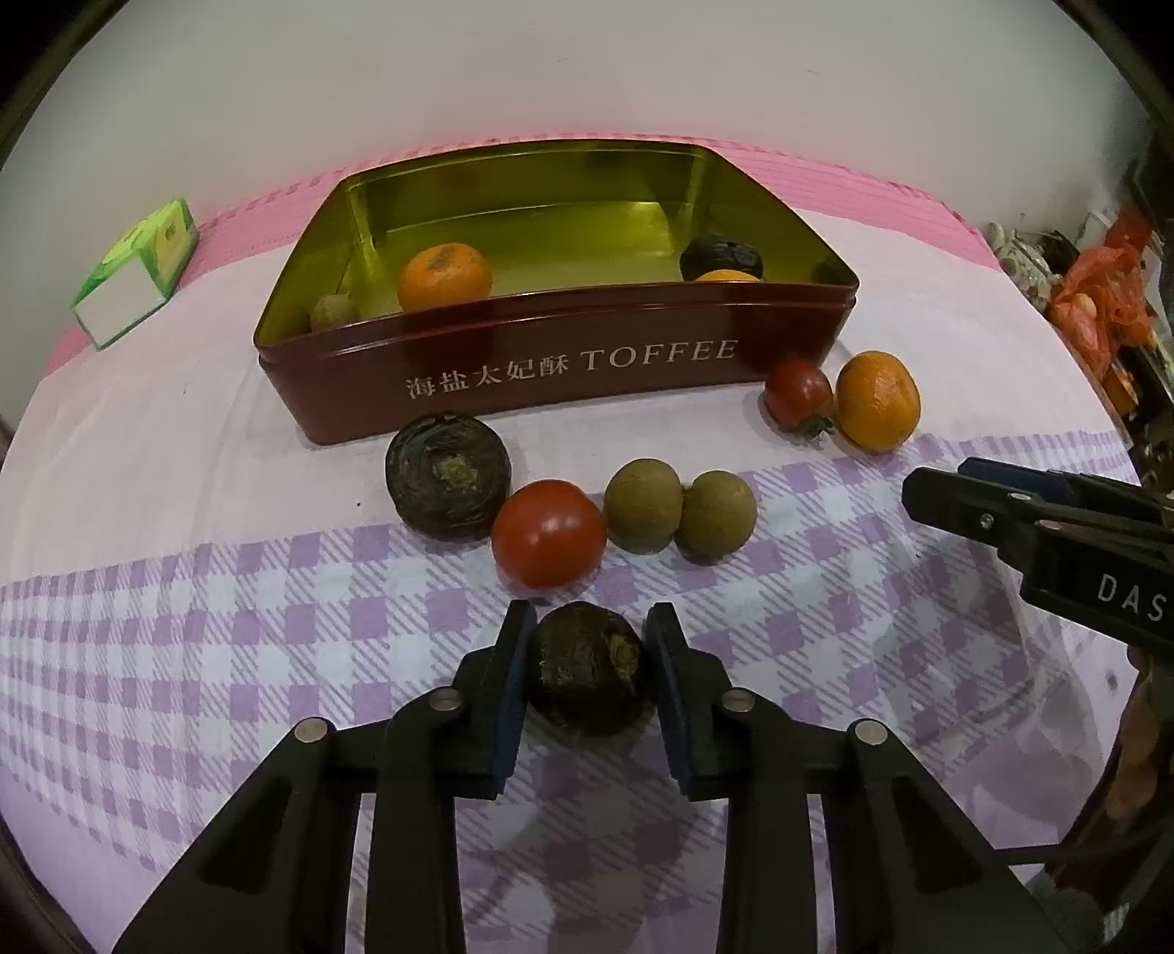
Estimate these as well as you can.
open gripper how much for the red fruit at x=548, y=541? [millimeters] 31 millimeters.
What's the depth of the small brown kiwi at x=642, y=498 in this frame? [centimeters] 12.7 centimeters.
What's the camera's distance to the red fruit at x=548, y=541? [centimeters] 11.5 centimeters.
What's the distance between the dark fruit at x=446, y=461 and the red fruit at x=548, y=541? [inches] 1.5 inches.
